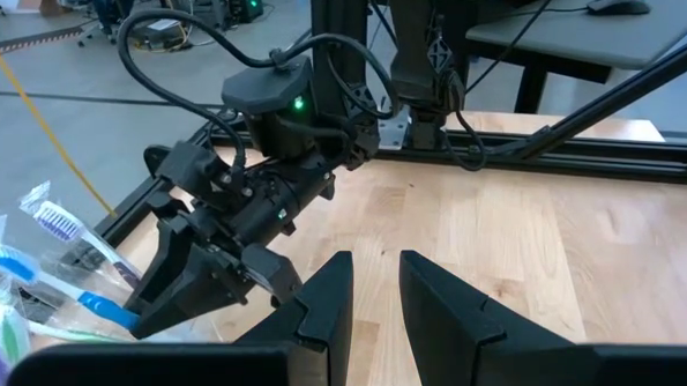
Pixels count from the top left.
What's the camera depth reading for the point at (363, 141) (centimeters)?
Answer: Along the camera's viewing axis, the point at (363, 141) is 33.9 cm out.
Give the depth of the point at (573, 220) relative to the camera. Give it in centimeters.
Answer: The camera sees the point at (573, 220) at a depth of 44.7 cm.
Pick the farther one: the point at (517, 53) or the point at (173, 309).
Answer: For the point at (517, 53) versus the point at (173, 309), the deeper object is the point at (517, 53).
camera to the point at (596, 262) distance pls
Give it in centimeters.
Answer: In this image, the depth of the point at (596, 262) is roughly 39.6 cm.
Give me the direct distance from the point at (517, 53) to the point at (596, 262). Give it in centimeters.
Answer: A string stretched from the point at (517, 53) to the point at (596, 262) would measure 52.3 cm.
From this vantage point, how far off is the point at (286, 153) (centimeters)?
Answer: The distance between the lens and the point at (286, 153) is 29.2 cm.
Checking: how far is the point at (31, 45) from my camera right now (centimeters)?
Answer: The z-distance from the camera to the point at (31, 45) is 414.7 cm.
